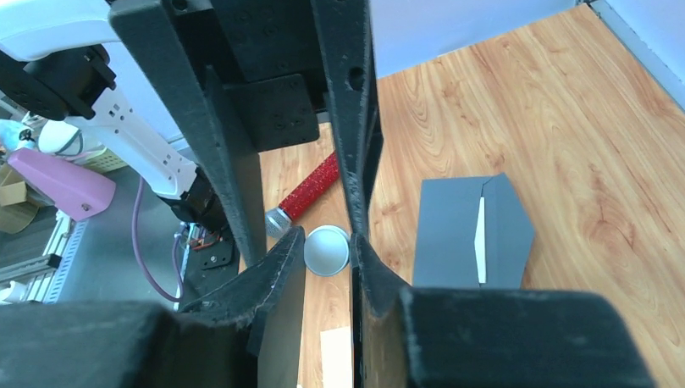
### the depth at the spot at pixel 572,53? A rough figure will do.
24 in

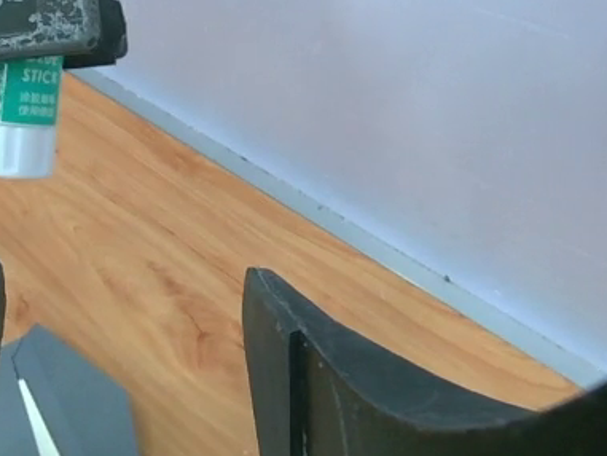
### the depth at the spot at pixel 35,364? A rough figure will do.
21 in

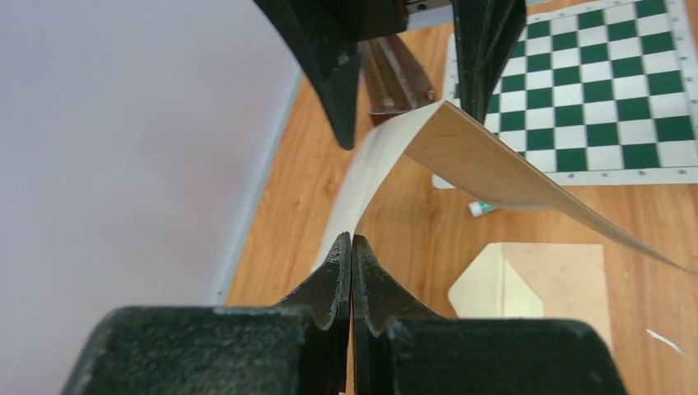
### the depth at the spot at pixel 328,30? A rough figure will do.
8 in

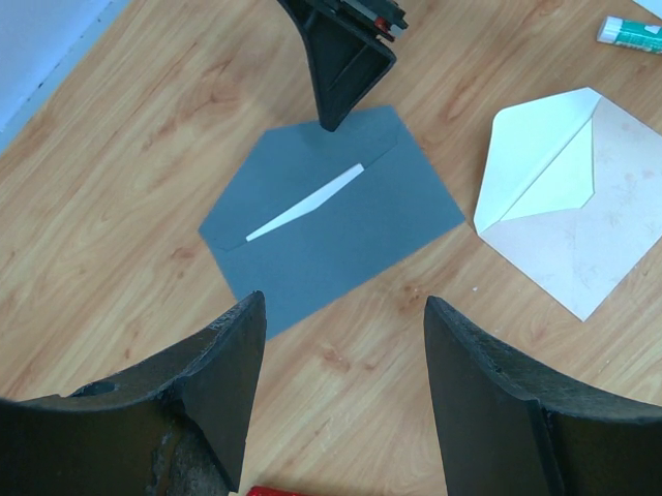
### the depth at the spot at pixel 17,96? A rough figure will do.
20 in

